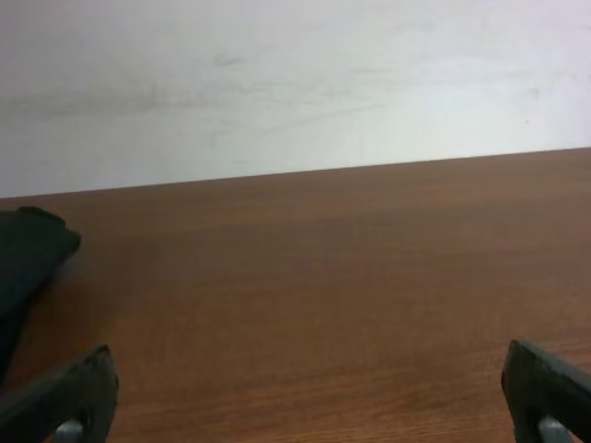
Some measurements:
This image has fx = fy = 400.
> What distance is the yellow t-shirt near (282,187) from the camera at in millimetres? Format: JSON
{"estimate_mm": null}
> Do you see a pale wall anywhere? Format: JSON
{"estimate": true}
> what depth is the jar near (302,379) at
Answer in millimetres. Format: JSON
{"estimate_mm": null}
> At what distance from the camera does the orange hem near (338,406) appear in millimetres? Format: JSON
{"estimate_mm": null}
